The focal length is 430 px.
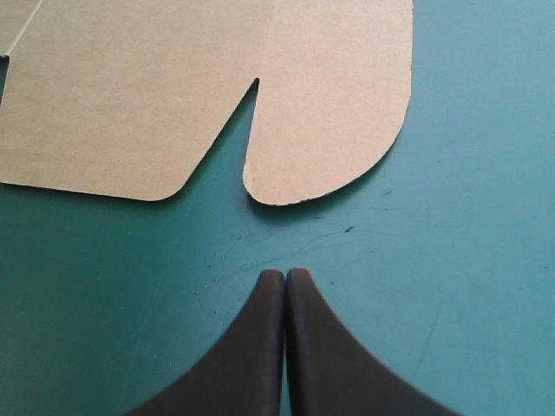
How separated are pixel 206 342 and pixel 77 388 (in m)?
0.062

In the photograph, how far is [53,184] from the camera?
0.249 meters

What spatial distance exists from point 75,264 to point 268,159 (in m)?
0.118

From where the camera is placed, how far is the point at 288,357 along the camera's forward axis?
0.341 ft

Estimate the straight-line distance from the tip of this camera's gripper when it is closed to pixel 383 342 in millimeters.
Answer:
105

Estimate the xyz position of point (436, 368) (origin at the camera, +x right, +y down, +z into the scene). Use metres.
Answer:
(0.074, 0.084, 0.201)

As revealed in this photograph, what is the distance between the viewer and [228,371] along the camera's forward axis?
71mm

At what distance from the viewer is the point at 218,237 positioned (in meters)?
0.232

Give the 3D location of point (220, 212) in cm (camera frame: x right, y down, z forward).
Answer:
(-3.1, 1.4, 23.9)

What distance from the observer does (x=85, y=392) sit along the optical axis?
0.660ft

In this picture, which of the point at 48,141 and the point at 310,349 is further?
the point at 48,141

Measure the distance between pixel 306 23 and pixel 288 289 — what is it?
0.235 meters

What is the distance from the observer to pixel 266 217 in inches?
9.28

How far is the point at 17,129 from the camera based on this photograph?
26.6 centimetres

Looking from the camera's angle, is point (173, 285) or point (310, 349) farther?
point (173, 285)

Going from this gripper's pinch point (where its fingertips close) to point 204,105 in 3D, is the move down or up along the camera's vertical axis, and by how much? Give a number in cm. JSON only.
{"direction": "up", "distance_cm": 8.4}

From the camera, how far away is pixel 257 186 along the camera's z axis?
0.793 ft

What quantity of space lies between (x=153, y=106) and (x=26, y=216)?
0.315ft

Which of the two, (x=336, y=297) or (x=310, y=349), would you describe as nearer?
(x=310, y=349)

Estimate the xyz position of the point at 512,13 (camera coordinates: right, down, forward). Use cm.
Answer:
(16.3, -12.1, 29.9)

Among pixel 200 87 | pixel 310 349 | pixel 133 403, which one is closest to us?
pixel 310 349

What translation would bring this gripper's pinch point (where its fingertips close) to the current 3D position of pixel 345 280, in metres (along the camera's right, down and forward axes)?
(0.033, 0.015, 0.094)

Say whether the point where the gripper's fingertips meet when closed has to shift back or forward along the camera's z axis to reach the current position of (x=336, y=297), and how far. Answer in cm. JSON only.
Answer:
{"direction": "forward", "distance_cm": 9.1}

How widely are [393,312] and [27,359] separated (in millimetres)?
179

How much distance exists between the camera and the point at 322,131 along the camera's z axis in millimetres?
254

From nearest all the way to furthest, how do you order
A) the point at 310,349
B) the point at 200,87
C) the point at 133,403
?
the point at 310,349, the point at 133,403, the point at 200,87

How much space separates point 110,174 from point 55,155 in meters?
0.038
